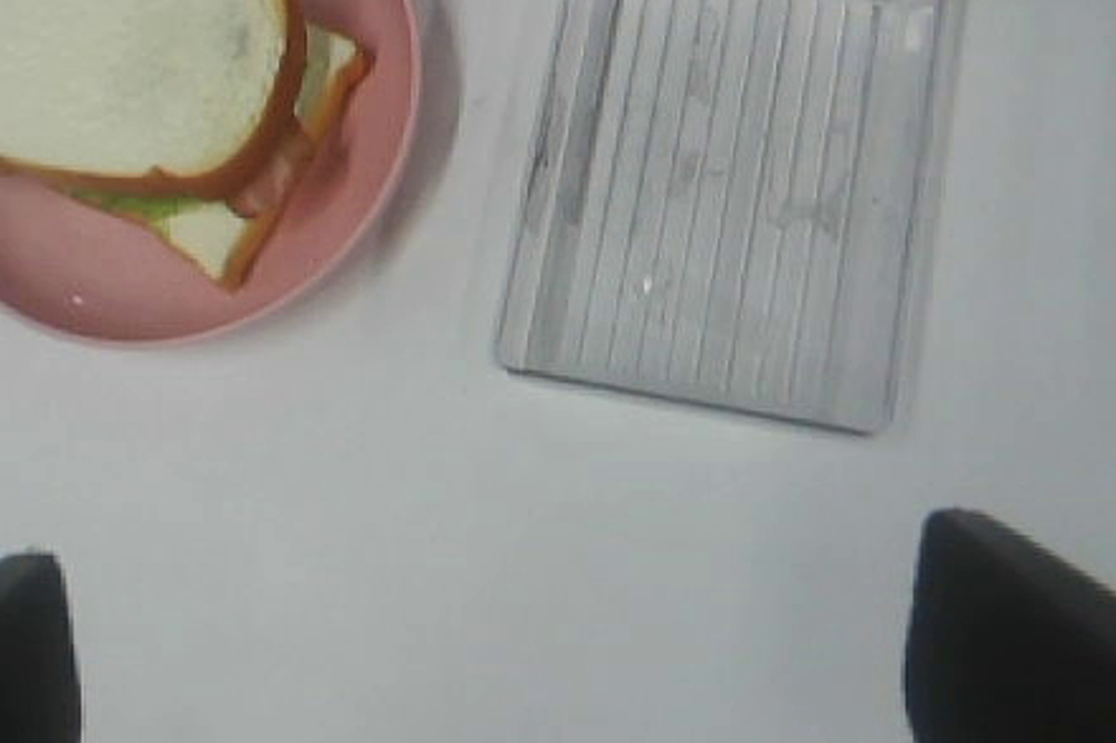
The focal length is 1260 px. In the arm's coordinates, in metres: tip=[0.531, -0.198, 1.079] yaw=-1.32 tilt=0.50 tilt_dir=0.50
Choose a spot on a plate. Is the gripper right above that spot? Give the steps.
Plate: at (87, 275)
Going straight down, the gripper lands at: (568, 493)
Error right in the image: about -0.186 m
Error up in the image: about 0.083 m
Image right, in the arm's axes = (cos(yaw), sin(yaw)) = (cos(-1.32), sin(-1.32)) = (0.248, -0.969)
Image up, in the arm's axes = (-sin(yaw), cos(yaw)) = (0.969, 0.248)
Move = error right * image right + error up * image up = -0.186 * (0.248, -0.969) + 0.083 * (0.969, 0.248) = (0.034, 0.201) m
Target = tip + move = (0.531, -0.198) + (0.034, 0.201) = (0.565, 0.003) m
Distance to move = sqrt(0.034^2 + 0.201^2) = 0.204 m
Lined up (within 0.02 m)? 0.204 >= 0.02, so no
